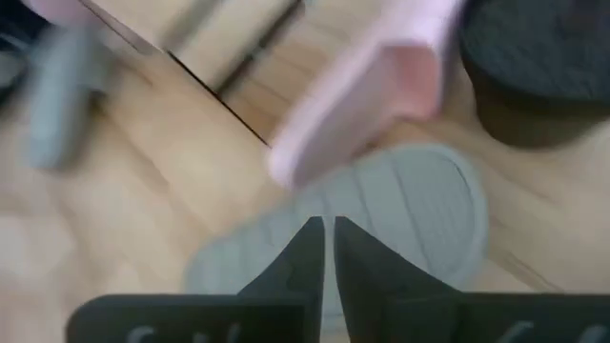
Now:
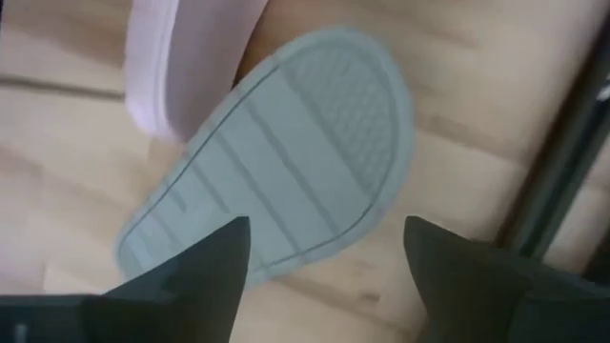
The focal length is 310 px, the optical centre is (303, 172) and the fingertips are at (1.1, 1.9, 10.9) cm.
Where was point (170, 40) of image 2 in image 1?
[317, 119]
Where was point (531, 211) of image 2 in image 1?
out of view
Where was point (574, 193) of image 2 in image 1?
out of view
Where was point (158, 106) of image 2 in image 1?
[293, 160]
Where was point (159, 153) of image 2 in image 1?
[267, 194]
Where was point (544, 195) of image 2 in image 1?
out of view
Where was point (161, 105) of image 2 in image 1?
[295, 160]
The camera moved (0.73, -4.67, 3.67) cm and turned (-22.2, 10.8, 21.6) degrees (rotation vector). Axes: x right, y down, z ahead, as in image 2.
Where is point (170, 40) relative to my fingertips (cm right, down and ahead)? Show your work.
Match in image 1: (317, 119)
Lens distortion: small
Corrected for the turn = (317, 119) rotated by (22.2, -10.8, -21.6) degrees = (207, -10)
Disparity in y = -10 - 40 = -50 px
Pixels from centre = -10 - 172 = -182 px
Depth = (focal length · move down - pixels from centre · move ahead) / disparity = (310 · (-4.67) - (-182) · 3.67) / (-50) = (-1447.7 - (-667.94)) / (-50) = -779.76 / (-50) = 15.6 cm
Right of the camera = (x - centre x) · depth / focal length = (170 - 303) · 15.6 / 310 = -6.7 cm
Down from the camera = (y - centre y) · depth / focal length = (40 - 172) · 15.6 / 310 = -6.6 cm
From the fingertips = (right, down, depth) - fingertips = (-6.7, -6.6, 15.6) - (1.1, 1.9, 10.9) = (-7.8, -8.5, 4.7) cm
Between the fingers? no
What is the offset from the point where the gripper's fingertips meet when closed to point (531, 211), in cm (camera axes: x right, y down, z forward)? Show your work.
Match in image 1: out of view, so can't triangulate
Depth ≈ 19.2 cm
Right of the camera ≈ 14.3 cm
Down from the camera ≈ 2.5 cm
From the fingertips = (right, down, depth) - fingertips = (14.3, 2.5, 19.2) - (1.1, 1.9, 10.9) = (13.2, 0.6, 8.3) cm
Between the fingers? no
